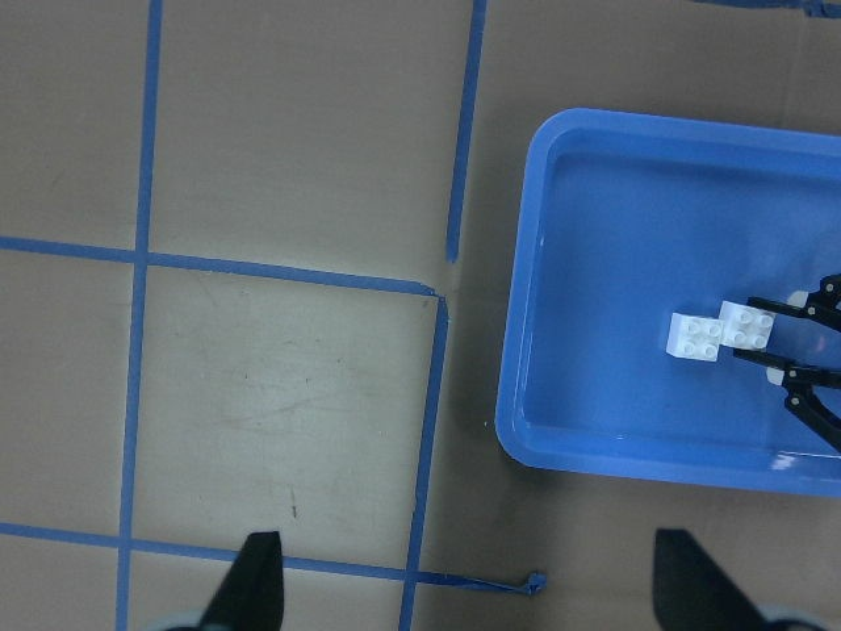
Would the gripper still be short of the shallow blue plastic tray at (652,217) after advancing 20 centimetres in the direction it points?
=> Yes
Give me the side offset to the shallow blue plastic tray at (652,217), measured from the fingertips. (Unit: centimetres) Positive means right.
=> 16.4
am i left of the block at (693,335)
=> Yes
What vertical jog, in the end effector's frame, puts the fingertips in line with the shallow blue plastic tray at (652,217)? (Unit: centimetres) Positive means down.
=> -10.2
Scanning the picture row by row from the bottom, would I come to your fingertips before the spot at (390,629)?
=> No
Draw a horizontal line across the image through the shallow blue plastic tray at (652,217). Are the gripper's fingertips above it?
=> No
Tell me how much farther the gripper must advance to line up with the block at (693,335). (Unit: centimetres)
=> 30.3
